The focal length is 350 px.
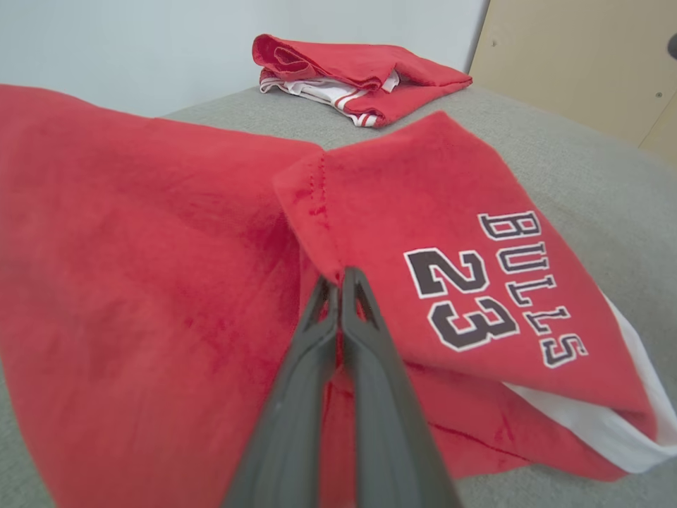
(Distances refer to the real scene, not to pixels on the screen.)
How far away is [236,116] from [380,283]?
0.260m

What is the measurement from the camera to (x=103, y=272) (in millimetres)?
121

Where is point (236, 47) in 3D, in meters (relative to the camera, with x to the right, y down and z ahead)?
(-0.152, -0.310, 0.510)

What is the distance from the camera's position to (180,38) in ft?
1.456

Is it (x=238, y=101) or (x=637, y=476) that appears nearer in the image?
(x=637, y=476)

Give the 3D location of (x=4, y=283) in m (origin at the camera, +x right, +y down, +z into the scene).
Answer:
(-0.120, 0.010, 0.115)

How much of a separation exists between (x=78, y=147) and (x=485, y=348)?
0.562 feet

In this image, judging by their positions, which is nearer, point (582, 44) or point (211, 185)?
point (211, 185)

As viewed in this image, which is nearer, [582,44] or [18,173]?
[18,173]

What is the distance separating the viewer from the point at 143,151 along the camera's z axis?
0.140m

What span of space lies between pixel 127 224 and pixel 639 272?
0.307 metres

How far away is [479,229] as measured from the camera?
13.4 cm

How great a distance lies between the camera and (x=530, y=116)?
0.416m

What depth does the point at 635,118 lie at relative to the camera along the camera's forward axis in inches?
36.37

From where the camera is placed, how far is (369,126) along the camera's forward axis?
31.1 centimetres

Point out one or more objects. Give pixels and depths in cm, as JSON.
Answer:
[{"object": "wooden board", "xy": [589, 70], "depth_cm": 95.1}, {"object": "garment", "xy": [130, 283], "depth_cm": 12.4}]

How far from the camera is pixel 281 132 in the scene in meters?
0.290

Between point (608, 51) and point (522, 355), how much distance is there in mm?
1189
